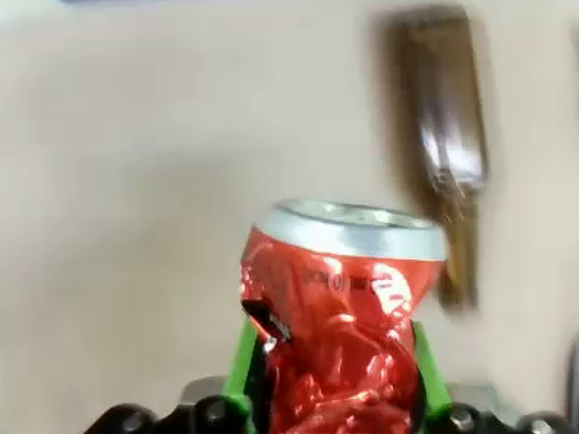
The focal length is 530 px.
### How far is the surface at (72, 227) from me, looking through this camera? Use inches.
11 inches

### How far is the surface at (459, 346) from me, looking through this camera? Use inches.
14 inches

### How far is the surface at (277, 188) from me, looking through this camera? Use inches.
12 inches

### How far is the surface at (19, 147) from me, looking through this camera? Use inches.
11 inches

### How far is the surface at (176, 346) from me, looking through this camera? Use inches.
12 inches

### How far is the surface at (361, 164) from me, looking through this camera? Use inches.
13 inches

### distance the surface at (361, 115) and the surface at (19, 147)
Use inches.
8 inches

